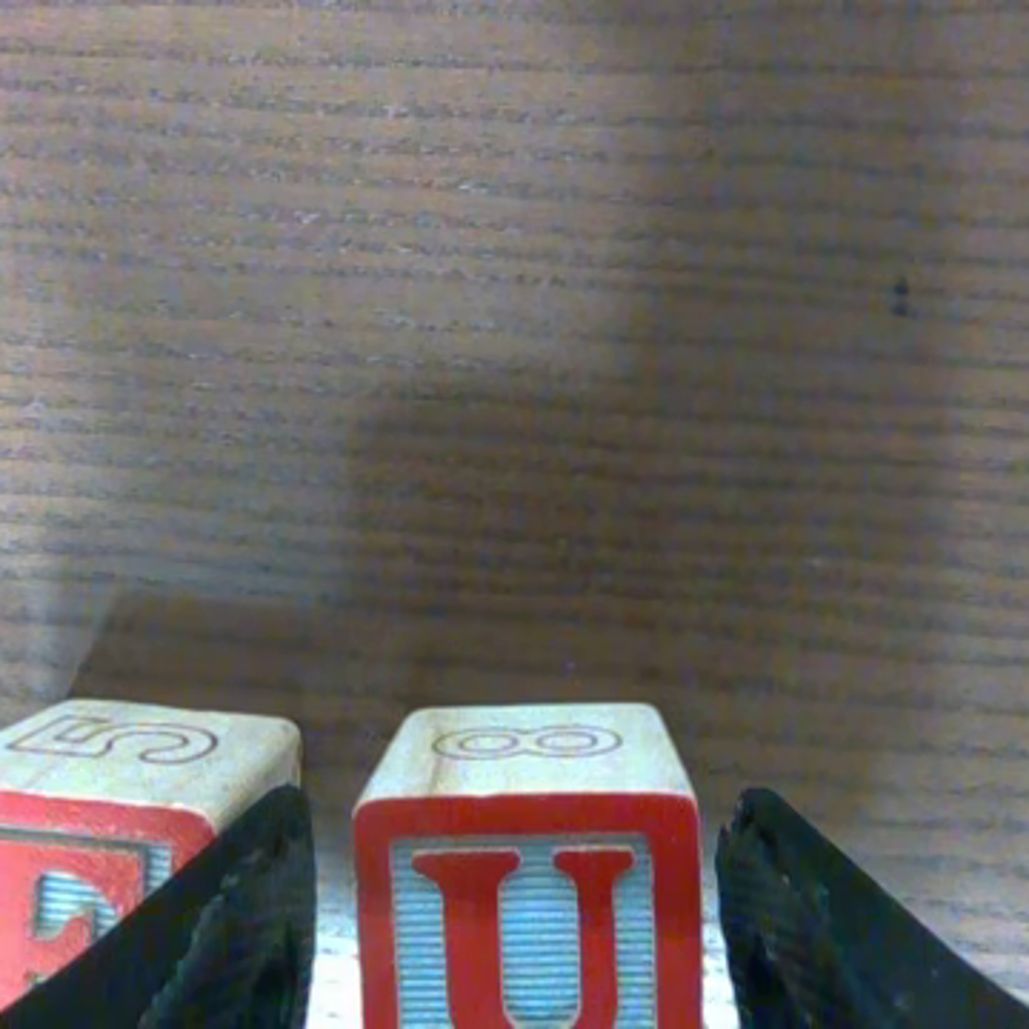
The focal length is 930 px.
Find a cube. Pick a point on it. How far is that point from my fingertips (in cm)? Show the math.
Where the fingertips would meet: at (500, 844), depth: about 9.5 cm
Cube: at (524, 824), depth: about 7.9 cm
Forward = object depth - fingertip depth = 7.9 - 9.5 = -1.6 cm
Right of the fingertips: about 0.2 cm
Down from the fingertips: about -0.7 cm
Straight-line distance = sqrt(forward^2 + right^2 + down^2) = sqrt((-1.6)^2 + 0.2^2 + (-0.7)^2) = 1.8 cm
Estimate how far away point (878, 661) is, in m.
0.107
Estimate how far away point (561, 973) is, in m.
0.080
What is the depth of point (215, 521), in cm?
11.0
